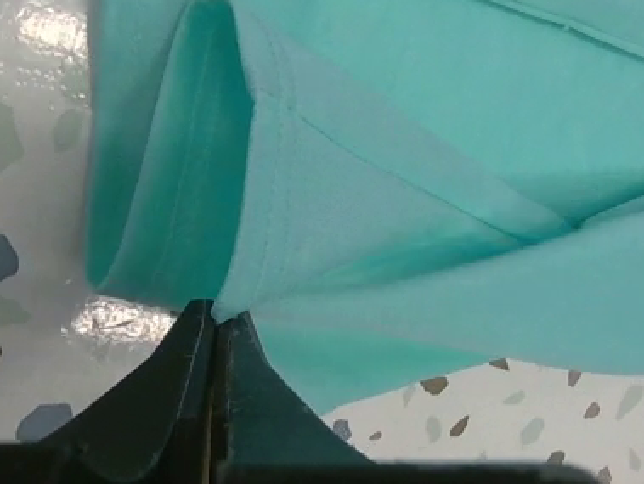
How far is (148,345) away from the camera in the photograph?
19.2 centimetres

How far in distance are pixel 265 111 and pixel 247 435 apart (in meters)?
0.12

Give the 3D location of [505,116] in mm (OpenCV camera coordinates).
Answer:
(65, -45, 243)

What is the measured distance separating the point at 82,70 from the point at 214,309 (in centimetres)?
7.8

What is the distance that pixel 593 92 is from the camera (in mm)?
263

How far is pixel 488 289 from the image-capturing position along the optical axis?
24.1 cm

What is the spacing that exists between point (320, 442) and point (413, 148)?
0.15 meters

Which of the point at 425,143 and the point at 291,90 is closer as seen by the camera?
the point at 291,90

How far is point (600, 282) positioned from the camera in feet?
0.90

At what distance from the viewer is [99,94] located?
0.554ft

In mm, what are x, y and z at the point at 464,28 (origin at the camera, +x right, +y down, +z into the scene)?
(48, -73, 227)

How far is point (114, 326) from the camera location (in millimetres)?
185

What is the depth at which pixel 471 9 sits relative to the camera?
0.23 meters

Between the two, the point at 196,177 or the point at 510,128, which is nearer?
the point at 196,177

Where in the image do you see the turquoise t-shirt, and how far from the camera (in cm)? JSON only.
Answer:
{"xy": [466, 50], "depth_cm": 22.9}

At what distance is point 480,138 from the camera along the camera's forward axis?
0.785 ft

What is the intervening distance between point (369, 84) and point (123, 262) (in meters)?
0.10

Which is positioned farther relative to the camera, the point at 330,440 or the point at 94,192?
the point at 94,192
